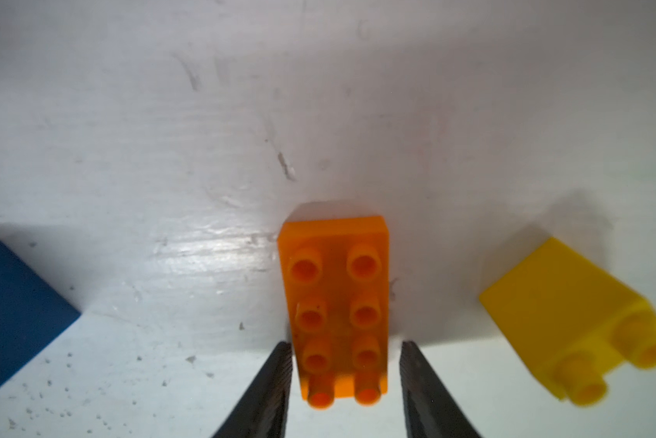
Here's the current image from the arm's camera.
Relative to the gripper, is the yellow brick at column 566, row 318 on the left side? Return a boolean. False
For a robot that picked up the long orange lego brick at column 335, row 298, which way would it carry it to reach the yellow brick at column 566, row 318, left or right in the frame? Right.
